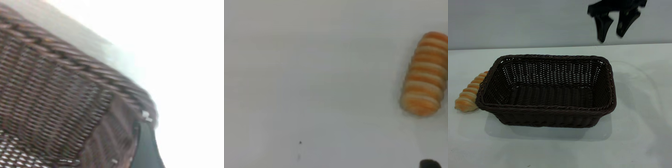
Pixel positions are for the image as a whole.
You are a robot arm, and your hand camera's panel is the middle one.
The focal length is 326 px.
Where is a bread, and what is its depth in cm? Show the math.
Position in the image: (427, 74)
Endpoints: (408, 68), (447, 79)
Size in pixels = sqrt((447 - 408)^2 + (79 - 68)^2) = 41 px
True size ≈ 6.4 cm
Depth = focal length * true size / size in pixels = 326 * 6.4 / 41 = 50.9 cm
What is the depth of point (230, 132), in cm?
48.3
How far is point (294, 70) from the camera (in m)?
0.531
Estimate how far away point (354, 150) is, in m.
0.483
